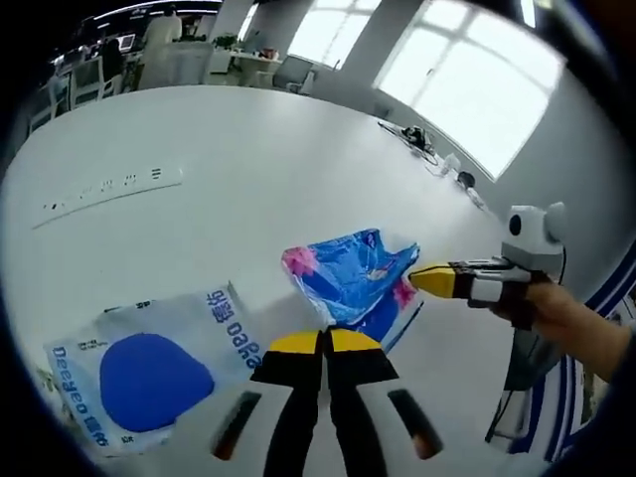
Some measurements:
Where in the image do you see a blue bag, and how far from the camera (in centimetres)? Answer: (350,281), 15.2 cm
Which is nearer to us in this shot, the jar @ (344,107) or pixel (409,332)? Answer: Not in frame
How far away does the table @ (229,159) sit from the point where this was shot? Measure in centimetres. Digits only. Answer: 29.7
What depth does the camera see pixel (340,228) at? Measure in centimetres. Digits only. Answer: 29.7
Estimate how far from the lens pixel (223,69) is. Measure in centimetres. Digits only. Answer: 305.5
